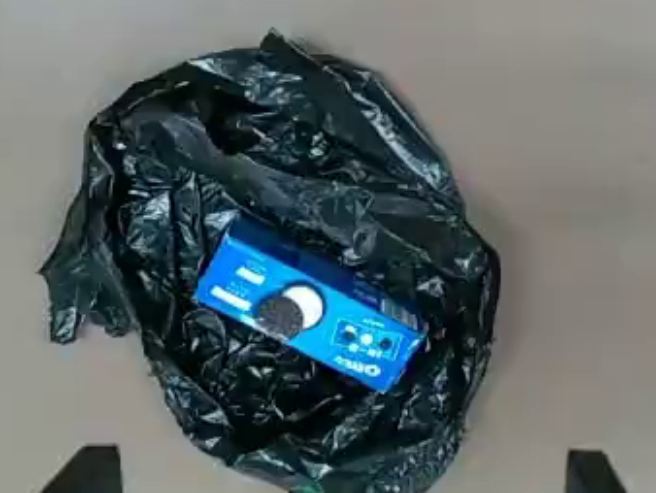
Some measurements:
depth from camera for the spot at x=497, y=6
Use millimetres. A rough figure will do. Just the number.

563

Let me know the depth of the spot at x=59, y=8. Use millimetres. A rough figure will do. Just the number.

586

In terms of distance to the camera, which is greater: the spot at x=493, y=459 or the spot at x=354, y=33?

spot at x=493, y=459

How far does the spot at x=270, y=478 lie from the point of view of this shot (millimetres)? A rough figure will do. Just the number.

623

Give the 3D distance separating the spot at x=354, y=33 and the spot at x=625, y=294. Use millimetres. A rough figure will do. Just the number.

317

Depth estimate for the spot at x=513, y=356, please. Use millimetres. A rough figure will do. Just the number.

657

